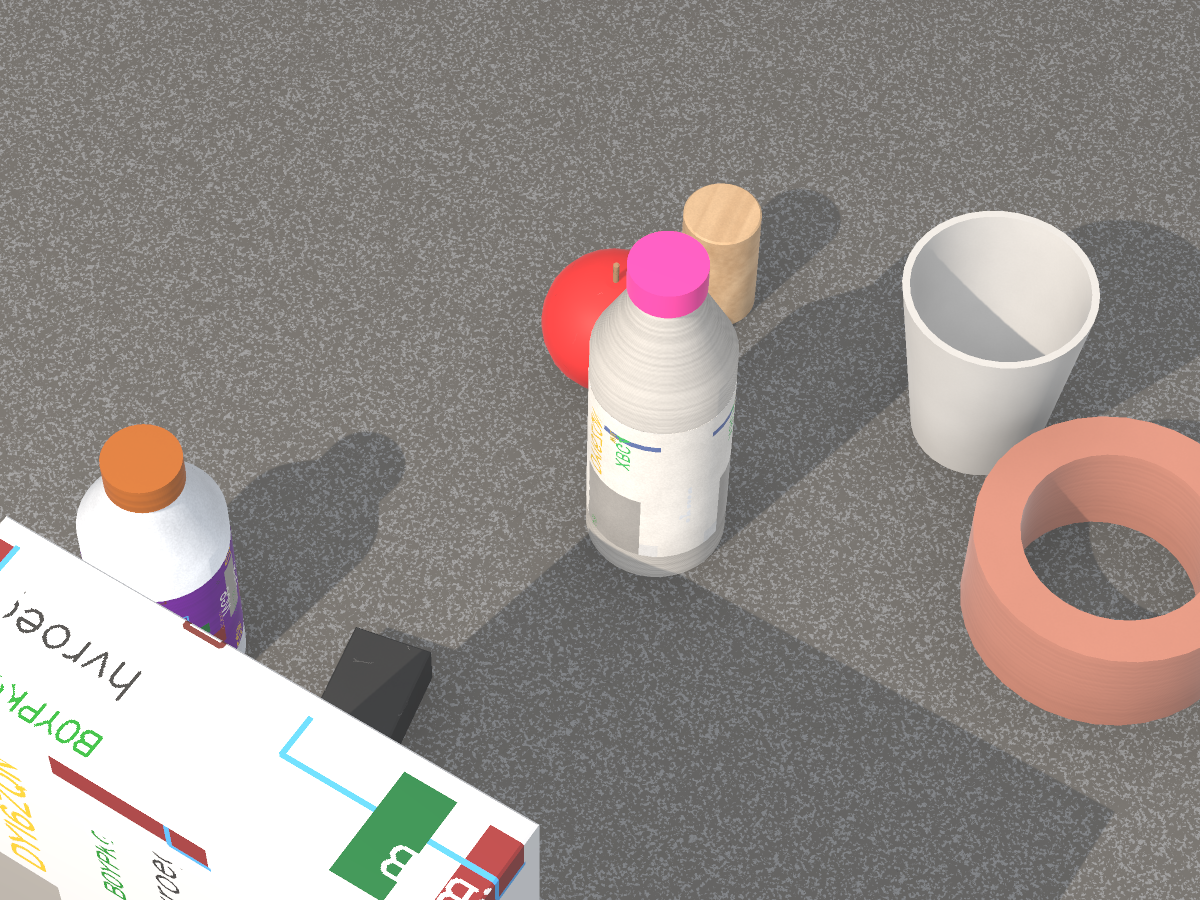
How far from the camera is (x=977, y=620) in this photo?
1282mm

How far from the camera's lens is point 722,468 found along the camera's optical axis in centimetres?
127.2

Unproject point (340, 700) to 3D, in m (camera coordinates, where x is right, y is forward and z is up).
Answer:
(-0.099, 1.253, -0.095)

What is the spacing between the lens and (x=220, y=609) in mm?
1238

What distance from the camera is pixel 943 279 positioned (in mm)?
1320

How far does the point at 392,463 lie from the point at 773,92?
0.26 m

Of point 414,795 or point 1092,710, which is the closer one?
point 414,795

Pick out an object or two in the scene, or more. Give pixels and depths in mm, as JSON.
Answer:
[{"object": "cylinder", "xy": [727, 243], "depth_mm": 1335}]

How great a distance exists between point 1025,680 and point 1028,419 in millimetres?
106

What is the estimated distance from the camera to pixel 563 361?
4.379ft

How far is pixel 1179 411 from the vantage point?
4.464 ft

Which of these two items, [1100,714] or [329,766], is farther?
[1100,714]

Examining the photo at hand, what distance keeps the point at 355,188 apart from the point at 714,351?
0.27 meters

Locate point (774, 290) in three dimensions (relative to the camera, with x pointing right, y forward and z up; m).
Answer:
(0.074, 1.393, 0.067)

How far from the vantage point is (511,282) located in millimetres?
1393

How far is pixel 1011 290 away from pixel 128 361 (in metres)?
0.36

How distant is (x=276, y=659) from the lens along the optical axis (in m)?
1.29
